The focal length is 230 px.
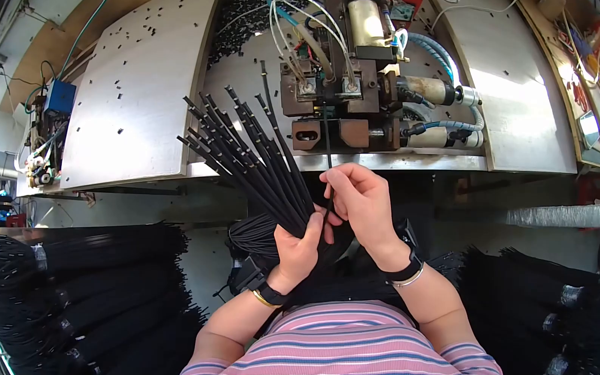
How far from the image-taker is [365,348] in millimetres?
206

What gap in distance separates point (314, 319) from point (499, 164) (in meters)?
0.408

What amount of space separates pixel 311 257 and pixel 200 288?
104.2 cm

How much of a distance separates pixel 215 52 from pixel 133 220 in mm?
1270

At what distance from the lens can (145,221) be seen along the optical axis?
3.899 ft

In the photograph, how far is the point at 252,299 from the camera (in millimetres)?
331

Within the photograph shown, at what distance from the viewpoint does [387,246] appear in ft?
0.867

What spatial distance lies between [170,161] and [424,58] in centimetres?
56.5

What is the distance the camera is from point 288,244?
0.991 ft

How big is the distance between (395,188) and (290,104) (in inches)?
16.67

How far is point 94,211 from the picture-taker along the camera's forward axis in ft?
3.951

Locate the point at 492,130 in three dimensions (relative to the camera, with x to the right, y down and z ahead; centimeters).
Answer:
(33.1, -10.1, 28.5)

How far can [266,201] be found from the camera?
0.244 metres

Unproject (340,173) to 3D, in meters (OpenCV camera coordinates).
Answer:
(0.049, -0.017, 0.274)

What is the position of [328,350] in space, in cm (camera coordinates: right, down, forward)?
(3.2, 18.3, 21.2)

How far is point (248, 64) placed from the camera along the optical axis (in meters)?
0.463

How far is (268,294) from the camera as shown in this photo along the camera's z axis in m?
0.325

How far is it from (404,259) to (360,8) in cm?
35.7
